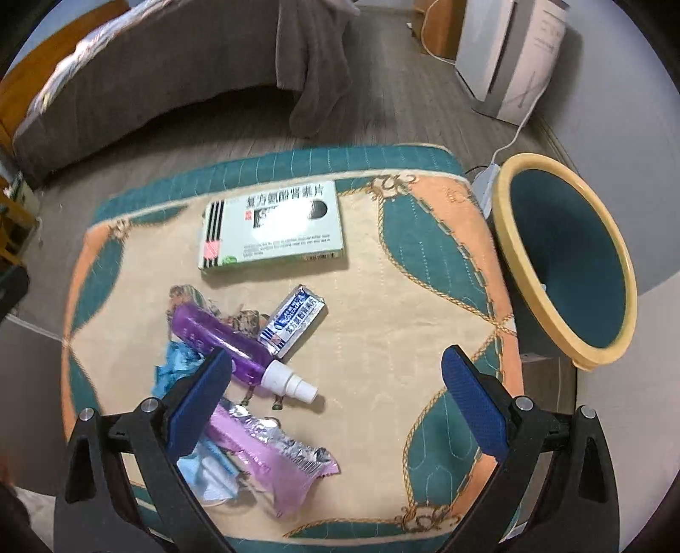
(1) Where along the depth axis is the point at (379,312), counting from the camera? I need it in cm.
Solution: 19.8
(2) Where along the depth axis is the point at (387,69), counting from the camera? I need it in cm.
Solution: 82.2
(3) Where along the depth axis is the point at (337,400), counting from the camera? I need it in cm.
Solution: 17.5
